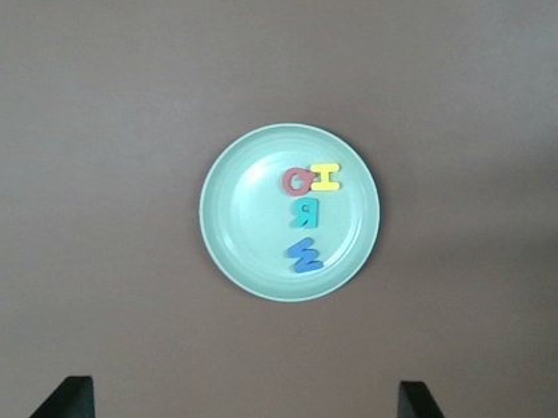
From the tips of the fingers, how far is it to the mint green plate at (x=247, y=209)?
43.4 cm
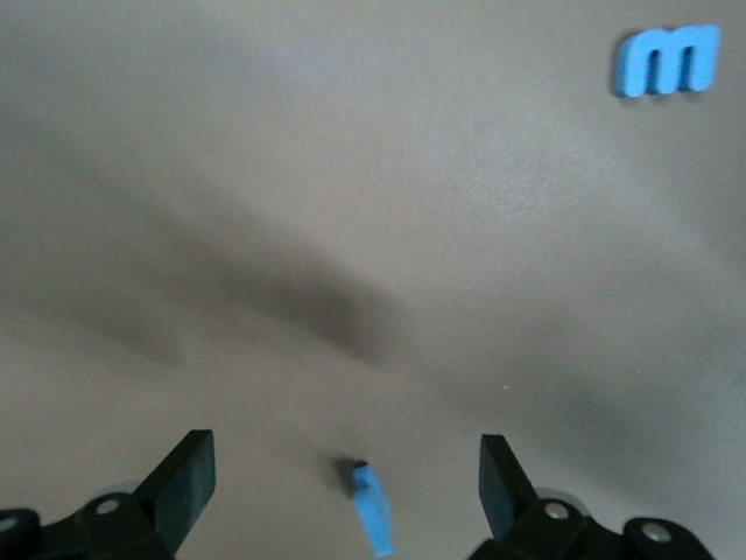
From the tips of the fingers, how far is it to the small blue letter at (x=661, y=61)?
19.6 cm
